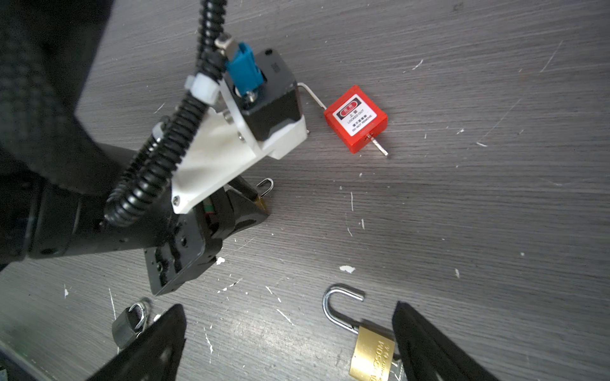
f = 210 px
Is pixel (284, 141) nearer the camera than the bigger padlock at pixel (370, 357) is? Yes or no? yes
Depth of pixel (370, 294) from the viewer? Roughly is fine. approx. 0.18 meters
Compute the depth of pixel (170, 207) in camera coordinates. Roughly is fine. approx. 0.13 meters
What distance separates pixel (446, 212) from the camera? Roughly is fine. approx. 0.17 meters
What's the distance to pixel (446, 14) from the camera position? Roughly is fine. approx. 0.20 meters
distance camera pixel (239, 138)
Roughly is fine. approx. 0.12 meters
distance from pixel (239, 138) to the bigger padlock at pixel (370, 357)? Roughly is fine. approx. 0.18 meters
